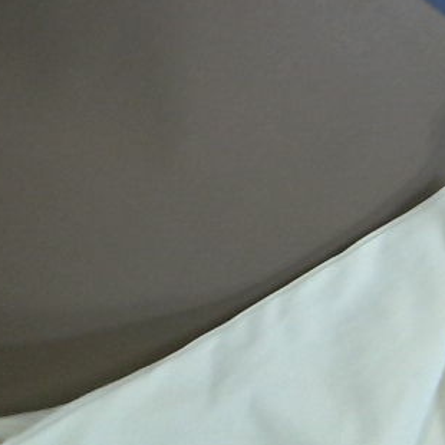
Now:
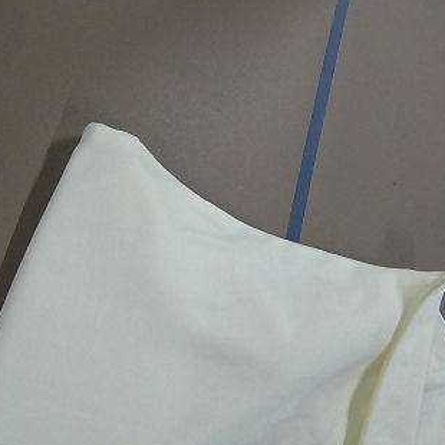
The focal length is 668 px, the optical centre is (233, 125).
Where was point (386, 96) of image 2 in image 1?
out of view
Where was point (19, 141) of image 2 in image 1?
out of view
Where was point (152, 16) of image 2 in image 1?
out of view
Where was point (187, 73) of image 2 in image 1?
out of view
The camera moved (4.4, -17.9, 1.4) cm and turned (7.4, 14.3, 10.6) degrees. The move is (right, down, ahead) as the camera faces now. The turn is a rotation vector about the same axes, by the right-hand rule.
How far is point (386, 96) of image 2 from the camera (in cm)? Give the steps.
Same point in image 1: out of view, so can't triangulate
Depth: about 47.6 cm
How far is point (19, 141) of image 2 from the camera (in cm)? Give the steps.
Same point in image 1: out of view, so can't triangulate
Depth: about 32.4 cm
